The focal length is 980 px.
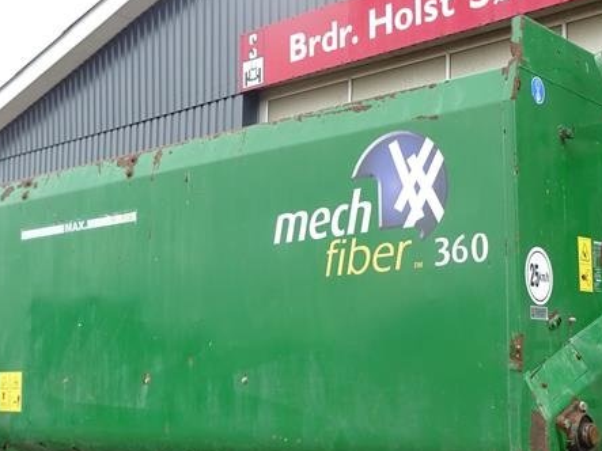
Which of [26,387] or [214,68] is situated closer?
[26,387]

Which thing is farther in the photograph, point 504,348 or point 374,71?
point 374,71

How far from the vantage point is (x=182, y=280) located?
4.88 m

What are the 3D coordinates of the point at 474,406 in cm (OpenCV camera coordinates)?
(65, 68, 363)

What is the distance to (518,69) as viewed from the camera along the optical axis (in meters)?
3.79

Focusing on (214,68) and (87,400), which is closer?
(87,400)

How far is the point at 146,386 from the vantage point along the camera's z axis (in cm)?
494

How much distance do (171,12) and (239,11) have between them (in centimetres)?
128

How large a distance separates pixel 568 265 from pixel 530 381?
1.80 ft

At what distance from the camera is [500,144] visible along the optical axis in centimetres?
374

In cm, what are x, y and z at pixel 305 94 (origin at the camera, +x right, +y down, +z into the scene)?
(5, -136, 1038)

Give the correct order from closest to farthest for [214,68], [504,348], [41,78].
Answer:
[504,348] < [214,68] < [41,78]

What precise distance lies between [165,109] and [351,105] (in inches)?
305

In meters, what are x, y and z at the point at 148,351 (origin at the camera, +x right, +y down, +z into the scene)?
(-0.77, 0.64, 4.97)

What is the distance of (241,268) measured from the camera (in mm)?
4615

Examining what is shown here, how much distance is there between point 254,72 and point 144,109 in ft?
6.85

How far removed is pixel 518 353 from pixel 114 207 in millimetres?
2587

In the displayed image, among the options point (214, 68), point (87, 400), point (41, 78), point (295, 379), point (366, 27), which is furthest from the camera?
point (41, 78)

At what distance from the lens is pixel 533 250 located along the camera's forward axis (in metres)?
3.67

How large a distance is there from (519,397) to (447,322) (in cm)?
42

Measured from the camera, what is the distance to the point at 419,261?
12.8 ft

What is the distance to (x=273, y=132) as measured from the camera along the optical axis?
4684 mm

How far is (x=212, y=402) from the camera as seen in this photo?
15.1ft
